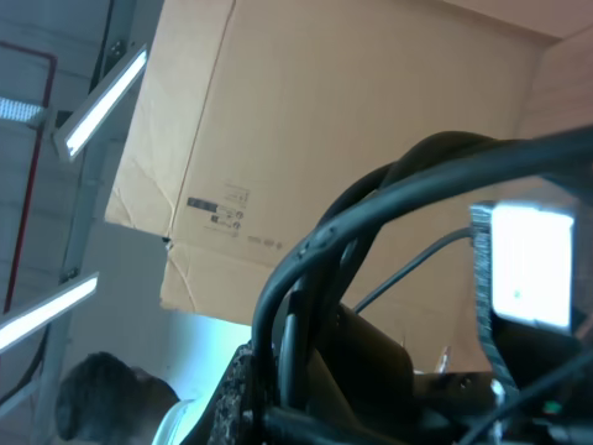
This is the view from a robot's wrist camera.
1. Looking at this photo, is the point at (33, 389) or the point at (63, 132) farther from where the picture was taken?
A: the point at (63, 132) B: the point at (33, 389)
B
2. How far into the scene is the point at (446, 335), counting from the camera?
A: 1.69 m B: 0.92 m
B
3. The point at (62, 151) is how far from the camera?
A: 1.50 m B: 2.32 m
B
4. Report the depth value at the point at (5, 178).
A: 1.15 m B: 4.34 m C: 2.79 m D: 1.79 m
C
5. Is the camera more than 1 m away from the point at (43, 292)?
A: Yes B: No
A
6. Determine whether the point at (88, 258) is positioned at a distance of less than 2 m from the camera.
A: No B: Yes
A
